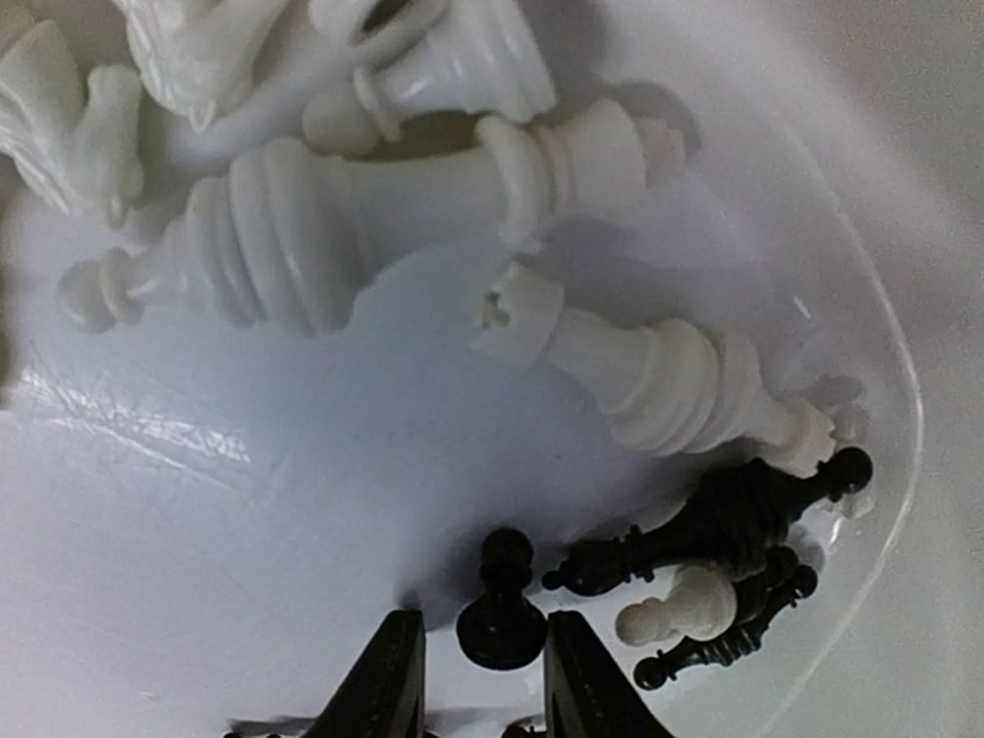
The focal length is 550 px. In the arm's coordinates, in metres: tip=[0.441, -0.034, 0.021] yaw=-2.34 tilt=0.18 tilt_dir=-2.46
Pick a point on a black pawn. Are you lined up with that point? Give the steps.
Black pawn: at (502, 631)
Spot straight below the gripper: (485, 640)
Error right in the picture ≈ 0.002 m
Error up in the picture ≈ 0.011 m
Picture right, in the arm's axes = (cos(yaw), sin(yaw)) = (cos(-2.34), sin(-2.34)) = (-0.696, -0.718)
Picture up, in the arm's axes = (-sin(yaw), cos(yaw)) = (0.718, -0.696)
Move = error right × picture right + error up × picture up = 0.002 × (-0.696, -0.718) + 0.011 × (0.718, -0.696) = (0.007, -0.009) m
Goal = tip + move = (0.441, -0.034) + (0.007, -0.009) = (0.448, -0.043) m
Length of the move = √(0.007² + (-0.009)²) = 0.011 m
Lined up (within 0.02 m)? 0.011 < 0.02, so yes
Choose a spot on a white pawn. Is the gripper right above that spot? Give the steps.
White pawn: at (476, 62)
Spot straight below the gripper: (485, 640)
Error right in the picture ≈ -0.001 m
Error up in the picture ≈ 0.093 m
Picture right, in the arm's axes = (cos(yaw), sin(yaw)) = (cos(-2.34), sin(-2.34)) = (-0.696, -0.718)
Picture up, in the arm's axes = (-sin(yaw), cos(yaw)) = (0.718, -0.696)
Move = error right × picture right + error up × picture up = -0.001 × (-0.696, -0.718) + 0.093 × (0.718, -0.696) = (0.067, -0.064) m
Goal = tip + move = (0.441, -0.034) + (0.067, -0.064) = (0.508, -0.098) m
Length of the move = √(0.067² + (-0.064)²) = 0.093 m
Lined up (within 0.02 m)? 0.093 ≥ 0.02, so no
